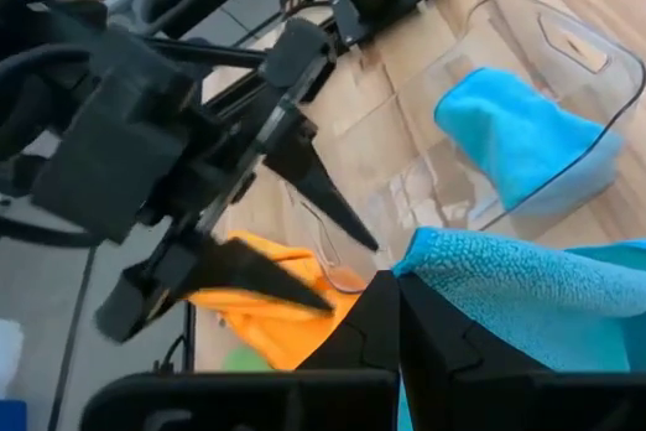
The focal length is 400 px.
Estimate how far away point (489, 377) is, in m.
0.052
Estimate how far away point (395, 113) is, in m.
0.484
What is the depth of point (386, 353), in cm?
6.3
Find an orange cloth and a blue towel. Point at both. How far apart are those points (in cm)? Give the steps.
Orange cloth: pixel (282, 328), depth ~ 41.6 cm
Blue towel: pixel (521, 136), depth ~ 32.6 cm
Gap in the image plane ~ 27.8 cm
Depth gap = 41.6 - 32.6 = 9.0 cm
Distance = sqrt(gap in the image plane**2 + depth gap**2) = sqrt(27.8**2 + 9.0**2) = 29.2 cm
